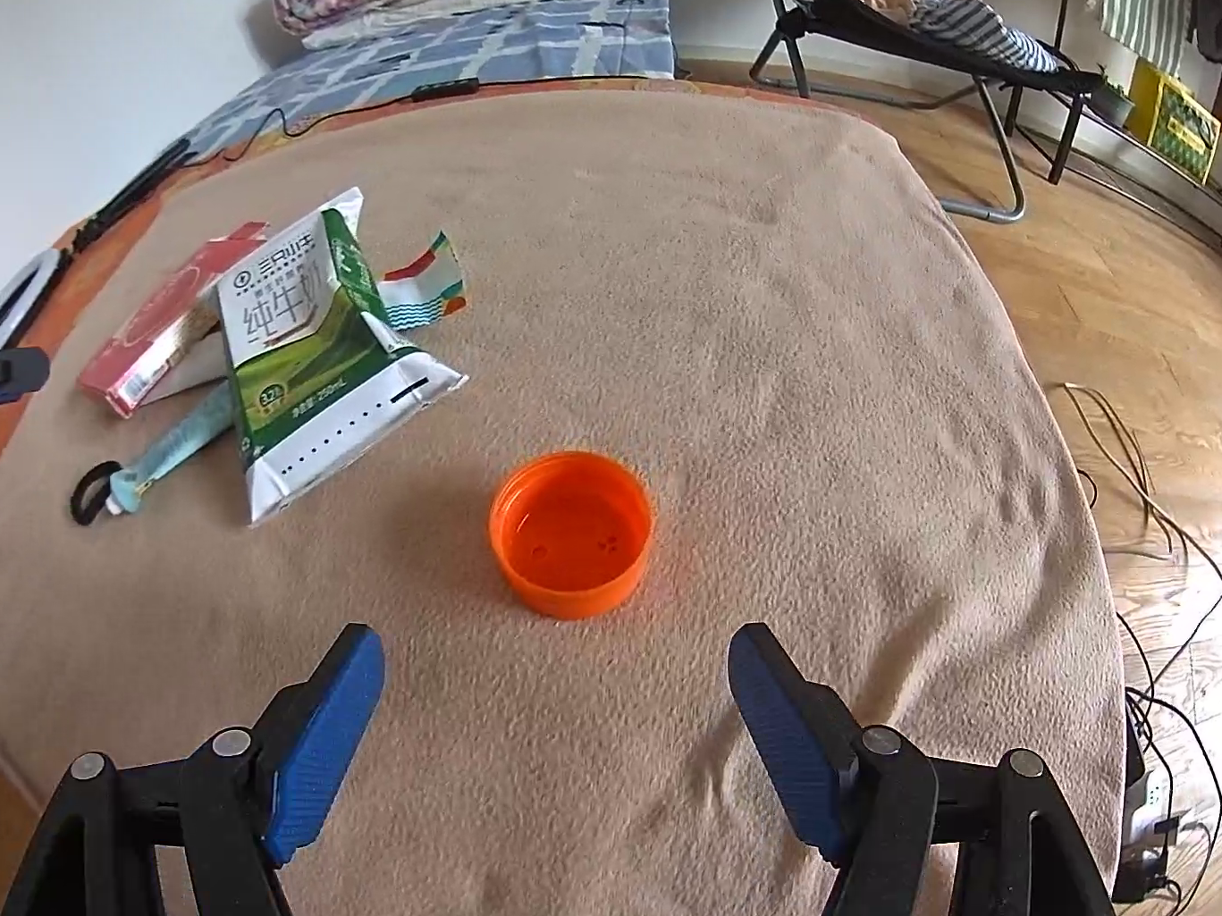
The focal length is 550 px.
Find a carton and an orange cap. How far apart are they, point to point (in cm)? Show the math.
Carton: pixel (318, 356), depth ≈ 19.0 cm
Orange cap: pixel (569, 544), depth ≈ 17.0 cm
Difference in the image plane ≈ 11.5 cm
Depth difference = 19.0 - 17.0 = 2.0 cm
Distance = √(difference in the image plane² + depth difference²) = √(11.5² + 2.0²) = 11.7 cm
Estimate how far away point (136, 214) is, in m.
0.455
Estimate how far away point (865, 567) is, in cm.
15.6
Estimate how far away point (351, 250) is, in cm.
21.2
